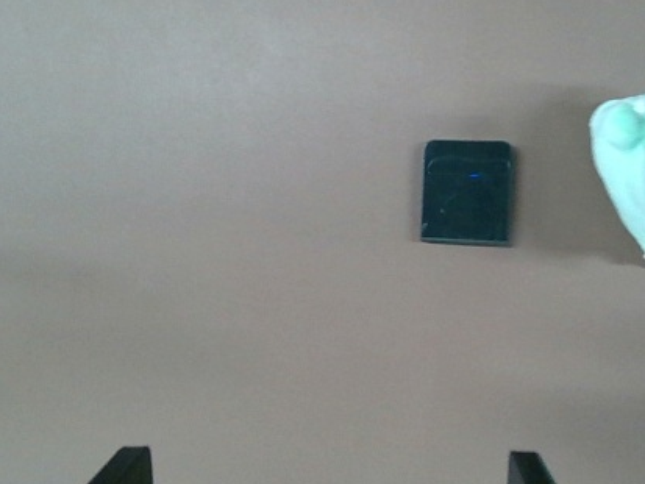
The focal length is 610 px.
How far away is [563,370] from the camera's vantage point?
49.1cm

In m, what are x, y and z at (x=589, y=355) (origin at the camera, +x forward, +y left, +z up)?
(0.484, -0.223, -0.094)

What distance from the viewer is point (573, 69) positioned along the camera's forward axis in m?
0.46

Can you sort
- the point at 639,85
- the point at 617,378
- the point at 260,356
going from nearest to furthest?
the point at 639,85 → the point at 617,378 → the point at 260,356

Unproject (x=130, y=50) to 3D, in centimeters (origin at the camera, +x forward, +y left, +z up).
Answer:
(55.5, 17.0, 17.1)

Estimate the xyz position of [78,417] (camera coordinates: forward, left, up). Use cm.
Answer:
(61.6, 23.9, -17.4)

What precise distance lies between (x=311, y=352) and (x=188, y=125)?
9.06 inches

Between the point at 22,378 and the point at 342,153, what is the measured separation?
39.5cm

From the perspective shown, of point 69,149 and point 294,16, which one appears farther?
point 69,149

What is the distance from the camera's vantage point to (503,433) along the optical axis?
0.51 meters

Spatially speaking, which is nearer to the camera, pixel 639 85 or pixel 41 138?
pixel 639 85

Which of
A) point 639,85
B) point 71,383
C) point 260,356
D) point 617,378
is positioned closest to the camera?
point 639,85

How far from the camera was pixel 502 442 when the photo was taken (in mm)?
512

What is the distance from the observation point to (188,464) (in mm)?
593

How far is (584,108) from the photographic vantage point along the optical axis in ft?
1.52

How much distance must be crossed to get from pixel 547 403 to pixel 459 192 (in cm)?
19.5

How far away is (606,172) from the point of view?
1.400 ft

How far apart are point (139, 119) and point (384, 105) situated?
223 millimetres

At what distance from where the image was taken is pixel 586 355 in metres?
0.48

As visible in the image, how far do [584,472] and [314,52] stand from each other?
426 millimetres

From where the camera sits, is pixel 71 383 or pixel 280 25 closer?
pixel 280 25

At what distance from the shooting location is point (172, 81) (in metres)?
0.55

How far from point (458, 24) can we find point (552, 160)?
0.13 metres
